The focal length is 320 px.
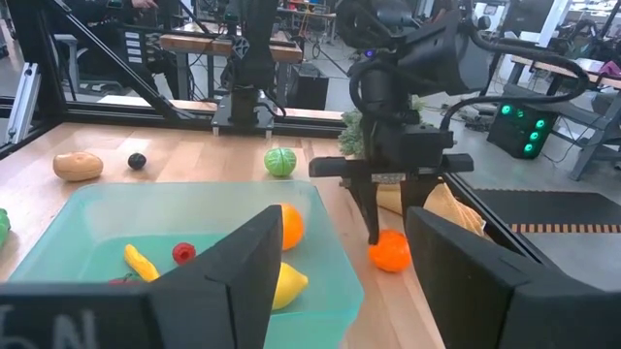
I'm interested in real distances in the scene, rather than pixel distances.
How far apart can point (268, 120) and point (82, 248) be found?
42.1cm

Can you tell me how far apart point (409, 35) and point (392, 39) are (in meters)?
0.018

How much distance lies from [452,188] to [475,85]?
0.285 metres

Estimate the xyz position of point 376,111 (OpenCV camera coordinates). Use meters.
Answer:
(0.070, -0.063, 0.326)

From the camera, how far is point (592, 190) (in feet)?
8.474

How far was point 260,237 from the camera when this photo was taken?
0.081 m

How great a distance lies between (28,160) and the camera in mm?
477

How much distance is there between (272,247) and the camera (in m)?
0.093

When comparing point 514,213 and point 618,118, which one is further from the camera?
point 618,118

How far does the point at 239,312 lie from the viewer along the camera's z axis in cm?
6.8

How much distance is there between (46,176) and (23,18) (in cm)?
29.1

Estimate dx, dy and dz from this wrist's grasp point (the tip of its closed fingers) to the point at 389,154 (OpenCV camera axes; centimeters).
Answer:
(7.0, -3.6, 20.6)

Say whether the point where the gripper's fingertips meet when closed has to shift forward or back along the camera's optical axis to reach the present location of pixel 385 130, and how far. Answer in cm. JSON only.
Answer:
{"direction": "forward", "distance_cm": 21.4}

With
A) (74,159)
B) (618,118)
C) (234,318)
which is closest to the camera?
(234,318)

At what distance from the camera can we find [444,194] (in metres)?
0.459

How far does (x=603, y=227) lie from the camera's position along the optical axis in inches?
82.15

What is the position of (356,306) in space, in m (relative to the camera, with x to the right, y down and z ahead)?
(0.035, 0.102, 0.236)

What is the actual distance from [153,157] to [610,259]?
249.5 cm

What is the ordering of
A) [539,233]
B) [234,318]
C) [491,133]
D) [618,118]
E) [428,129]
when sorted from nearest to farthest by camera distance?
[234,318] → [428,129] → [539,233] → [618,118] → [491,133]

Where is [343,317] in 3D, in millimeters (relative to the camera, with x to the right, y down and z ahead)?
(26, 110, 236)

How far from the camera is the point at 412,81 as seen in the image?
311mm

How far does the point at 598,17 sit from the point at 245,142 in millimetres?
4207

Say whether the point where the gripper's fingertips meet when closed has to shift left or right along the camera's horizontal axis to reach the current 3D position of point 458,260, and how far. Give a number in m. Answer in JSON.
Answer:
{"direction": "right", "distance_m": 0.024}

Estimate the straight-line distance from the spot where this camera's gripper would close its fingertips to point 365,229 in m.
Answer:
0.329

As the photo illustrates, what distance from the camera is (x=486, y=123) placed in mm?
3564

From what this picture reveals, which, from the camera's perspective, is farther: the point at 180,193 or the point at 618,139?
the point at 618,139

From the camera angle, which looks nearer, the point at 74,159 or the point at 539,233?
the point at 74,159
